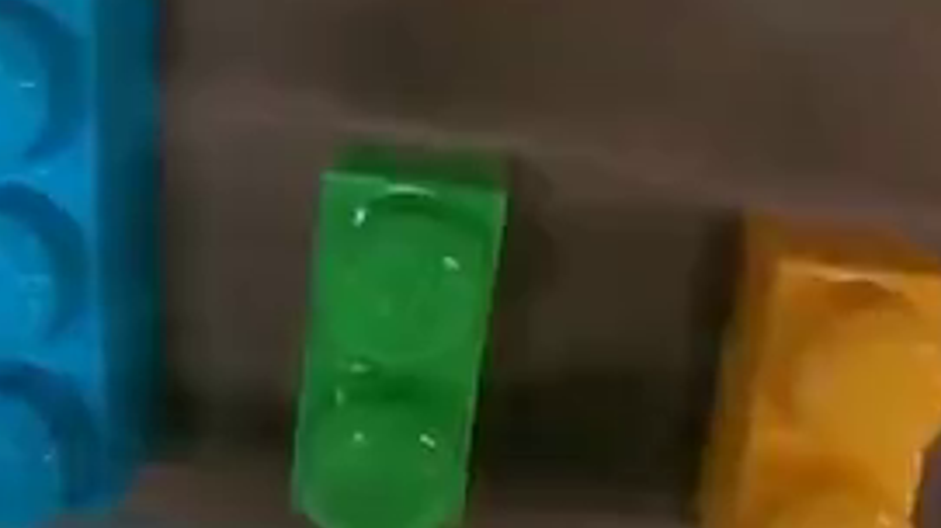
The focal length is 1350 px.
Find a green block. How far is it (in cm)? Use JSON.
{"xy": [407, 234], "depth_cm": 21.1}
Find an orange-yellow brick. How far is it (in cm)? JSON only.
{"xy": [842, 369], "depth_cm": 21.2}
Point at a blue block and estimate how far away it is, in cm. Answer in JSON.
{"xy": [15, 78], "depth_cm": 20.3}
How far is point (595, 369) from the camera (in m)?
0.269
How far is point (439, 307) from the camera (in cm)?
21.0
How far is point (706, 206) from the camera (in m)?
0.259
